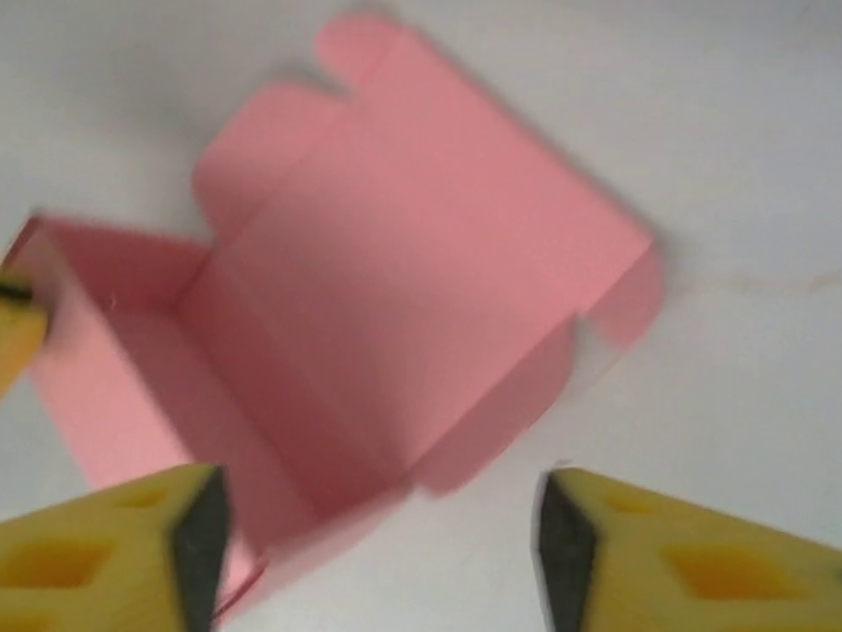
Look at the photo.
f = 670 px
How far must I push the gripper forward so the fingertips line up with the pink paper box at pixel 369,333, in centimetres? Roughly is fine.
Roughly 18cm.
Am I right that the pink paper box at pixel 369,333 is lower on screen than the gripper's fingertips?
No.
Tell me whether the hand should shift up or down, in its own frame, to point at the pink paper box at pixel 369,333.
Down.
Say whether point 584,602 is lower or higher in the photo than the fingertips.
Lower.
